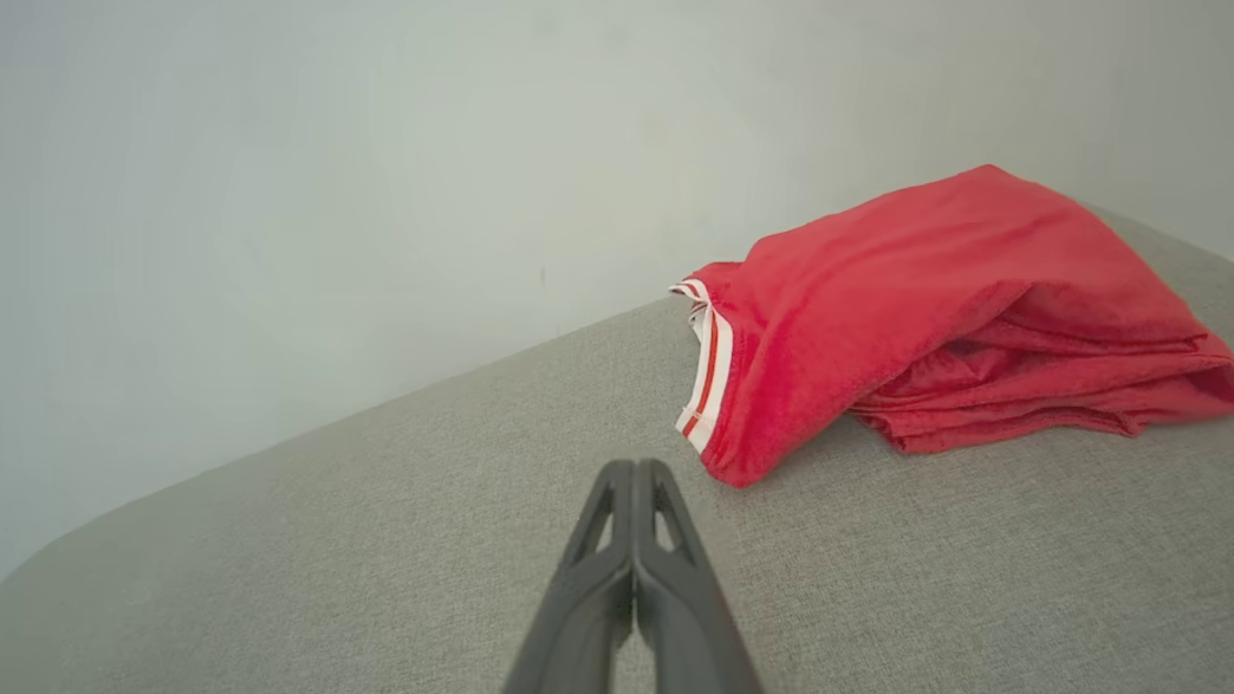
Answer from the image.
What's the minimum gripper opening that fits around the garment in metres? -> roughly 0.191 metres
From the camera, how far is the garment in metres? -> roughly 0.220 metres
